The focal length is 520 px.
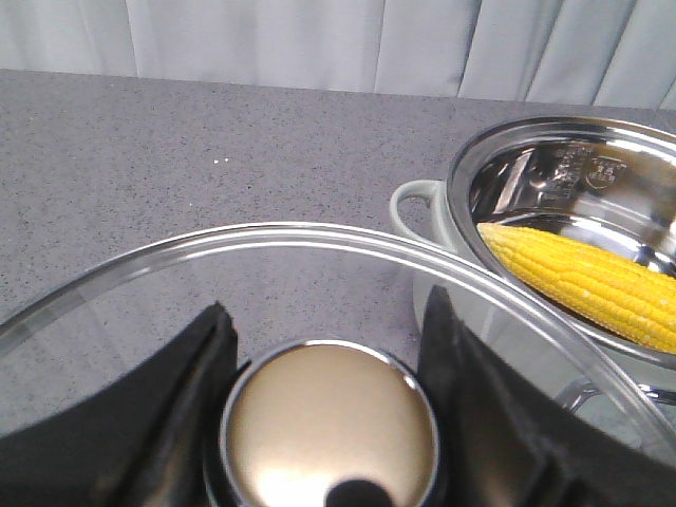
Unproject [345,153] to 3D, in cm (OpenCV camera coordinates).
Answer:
(0.8, -8.9, 60.1)

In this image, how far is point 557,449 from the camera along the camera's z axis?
0.229ft

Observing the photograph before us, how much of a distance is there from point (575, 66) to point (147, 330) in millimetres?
617

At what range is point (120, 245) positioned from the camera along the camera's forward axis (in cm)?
47.0

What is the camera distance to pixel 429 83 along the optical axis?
2.297 ft

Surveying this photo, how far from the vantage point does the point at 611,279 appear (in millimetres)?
343

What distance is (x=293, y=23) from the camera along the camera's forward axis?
653mm

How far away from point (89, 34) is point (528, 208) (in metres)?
0.574

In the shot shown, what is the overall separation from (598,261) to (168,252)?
290 mm

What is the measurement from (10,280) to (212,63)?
0.380 m

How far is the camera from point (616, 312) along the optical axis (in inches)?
13.39

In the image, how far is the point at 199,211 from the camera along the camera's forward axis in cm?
51.1

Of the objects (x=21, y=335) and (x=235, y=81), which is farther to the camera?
(x=235, y=81)

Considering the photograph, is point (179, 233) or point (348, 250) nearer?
point (348, 250)

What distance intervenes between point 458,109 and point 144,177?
0.406m

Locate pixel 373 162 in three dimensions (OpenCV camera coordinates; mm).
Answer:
(39, -78, 591)

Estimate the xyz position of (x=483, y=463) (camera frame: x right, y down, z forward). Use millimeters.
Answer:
(24, 38, 86)

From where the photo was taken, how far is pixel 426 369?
0.121m

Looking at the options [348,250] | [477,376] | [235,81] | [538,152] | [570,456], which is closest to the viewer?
[570,456]

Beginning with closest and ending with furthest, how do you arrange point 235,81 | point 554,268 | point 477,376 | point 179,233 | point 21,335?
1. point 477,376
2. point 21,335
3. point 554,268
4. point 179,233
5. point 235,81

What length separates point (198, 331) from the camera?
0.104 m

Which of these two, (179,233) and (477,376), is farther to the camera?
(179,233)

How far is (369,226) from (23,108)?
1.478ft
